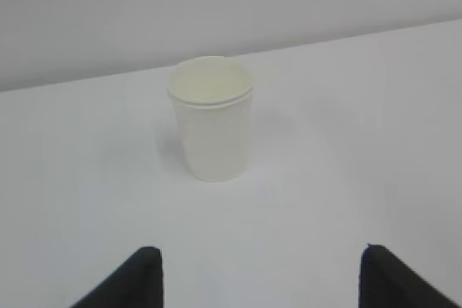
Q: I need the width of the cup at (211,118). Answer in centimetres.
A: Maybe 5.6 centimetres.
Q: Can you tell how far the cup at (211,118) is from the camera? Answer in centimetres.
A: Looks like 32.6 centimetres.
